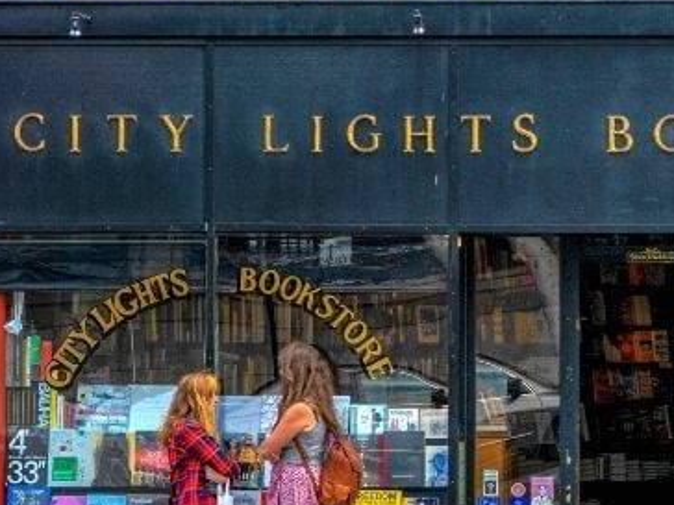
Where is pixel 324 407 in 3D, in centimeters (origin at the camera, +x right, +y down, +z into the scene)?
(-7, 89, 1308)

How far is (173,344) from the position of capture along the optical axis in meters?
13.7

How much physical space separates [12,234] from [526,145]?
10.3ft

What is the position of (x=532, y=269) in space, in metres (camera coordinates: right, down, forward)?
(1.18, 0.10, 13.69)

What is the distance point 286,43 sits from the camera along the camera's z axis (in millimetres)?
13617

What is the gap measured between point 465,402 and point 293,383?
115 cm

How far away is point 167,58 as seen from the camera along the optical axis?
13.7 meters

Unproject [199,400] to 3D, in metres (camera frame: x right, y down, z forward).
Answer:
(-0.79, 0.85, 13.11)

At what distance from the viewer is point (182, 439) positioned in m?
13.1

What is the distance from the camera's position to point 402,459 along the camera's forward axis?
13616 millimetres

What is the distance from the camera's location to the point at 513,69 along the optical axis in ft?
44.3

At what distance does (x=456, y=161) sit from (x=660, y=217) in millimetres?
1253

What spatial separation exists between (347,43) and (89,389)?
260 cm

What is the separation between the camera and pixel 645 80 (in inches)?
529

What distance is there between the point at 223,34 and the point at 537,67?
189 centimetres

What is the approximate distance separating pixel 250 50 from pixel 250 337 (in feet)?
5.63

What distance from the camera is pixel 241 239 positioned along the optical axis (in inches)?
537

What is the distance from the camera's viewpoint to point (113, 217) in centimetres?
1367
